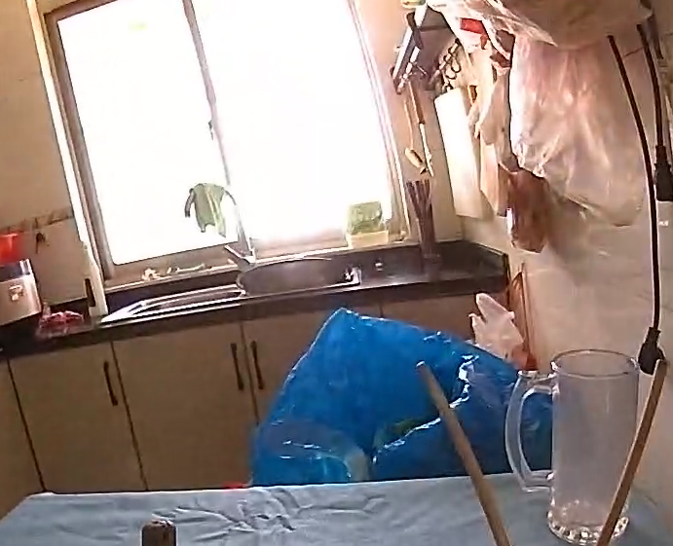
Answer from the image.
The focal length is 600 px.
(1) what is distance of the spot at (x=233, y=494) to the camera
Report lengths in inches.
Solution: Roughly 23.5 inches.
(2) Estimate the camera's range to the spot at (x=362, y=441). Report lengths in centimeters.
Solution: Roughly 86.4 centimeters.
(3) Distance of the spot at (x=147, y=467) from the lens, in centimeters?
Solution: Roughly 159.1 centimeters.
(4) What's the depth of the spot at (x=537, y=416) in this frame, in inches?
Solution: Roughly 29.8 inches.
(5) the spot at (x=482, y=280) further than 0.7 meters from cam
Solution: Yes.
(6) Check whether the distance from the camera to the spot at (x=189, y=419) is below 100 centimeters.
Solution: No.
